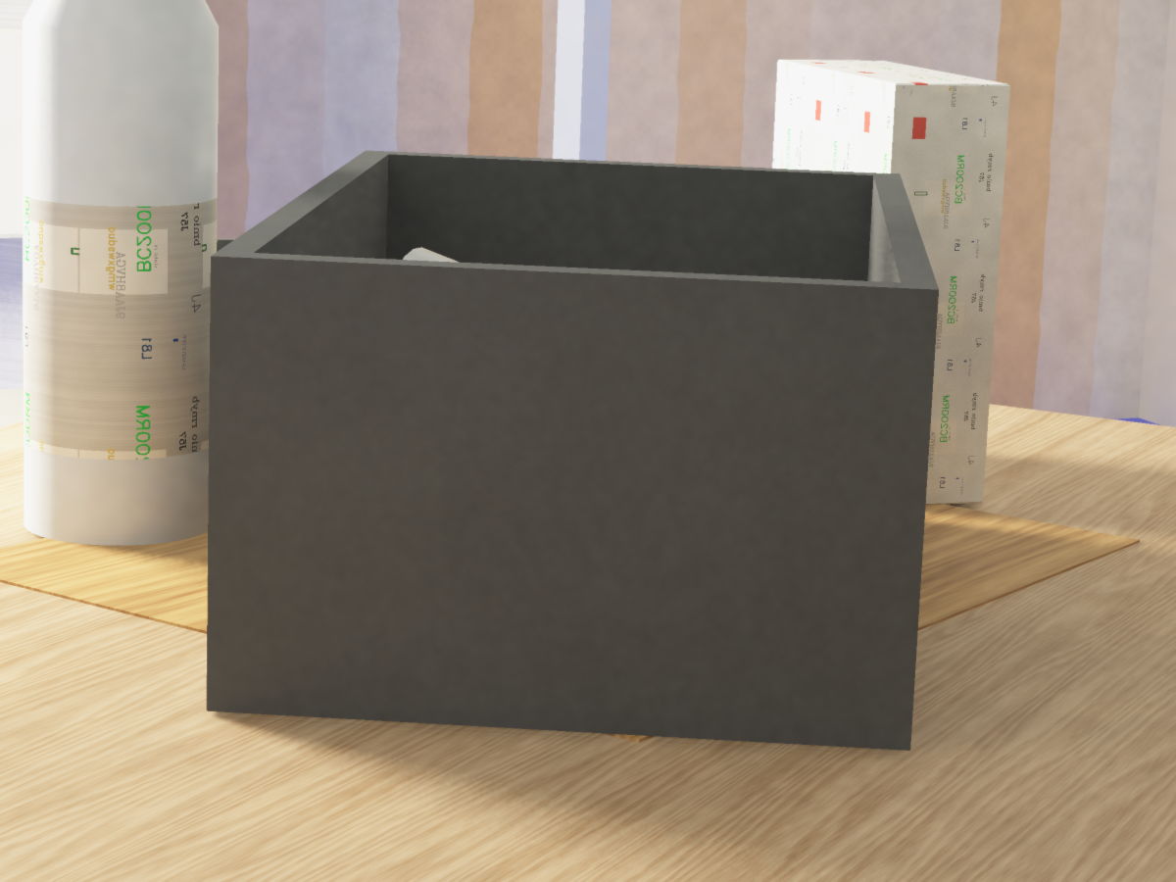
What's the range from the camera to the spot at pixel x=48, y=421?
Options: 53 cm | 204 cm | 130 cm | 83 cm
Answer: 130 cm
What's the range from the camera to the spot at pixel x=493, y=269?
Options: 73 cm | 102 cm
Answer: 102 cm
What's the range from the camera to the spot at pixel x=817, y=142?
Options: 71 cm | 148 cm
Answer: 148 cm
